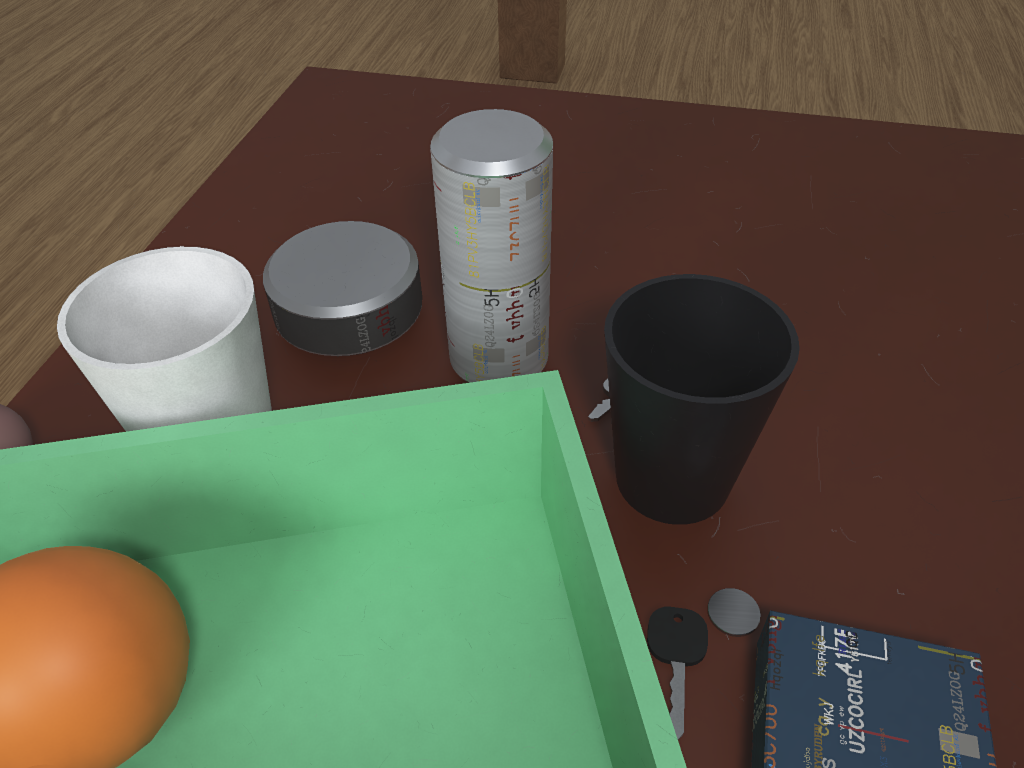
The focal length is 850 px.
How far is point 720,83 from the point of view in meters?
2.26

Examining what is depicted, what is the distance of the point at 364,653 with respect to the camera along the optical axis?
33.8cm

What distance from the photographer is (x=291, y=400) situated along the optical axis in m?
0.44

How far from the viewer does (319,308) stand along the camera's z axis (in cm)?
43.8

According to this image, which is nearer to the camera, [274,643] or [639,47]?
[274,643]

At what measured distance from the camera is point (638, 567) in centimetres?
36.7

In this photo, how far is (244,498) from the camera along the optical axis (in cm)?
35.4

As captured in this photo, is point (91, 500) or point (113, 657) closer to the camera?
point (113, 657)

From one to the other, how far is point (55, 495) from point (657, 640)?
0.24 metres

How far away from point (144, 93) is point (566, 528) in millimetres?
2329

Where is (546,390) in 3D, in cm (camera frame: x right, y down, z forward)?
(1.4, 0.3, 33.8)

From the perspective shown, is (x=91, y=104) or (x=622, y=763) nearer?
(x=622, y=763)

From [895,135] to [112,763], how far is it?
0.62 meters

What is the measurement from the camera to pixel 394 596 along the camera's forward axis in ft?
1.17

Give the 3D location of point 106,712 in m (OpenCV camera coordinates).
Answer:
(-0.127, 0.103, 0.266)

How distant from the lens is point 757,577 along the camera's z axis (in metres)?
0.36

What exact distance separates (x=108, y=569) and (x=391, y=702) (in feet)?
0.38
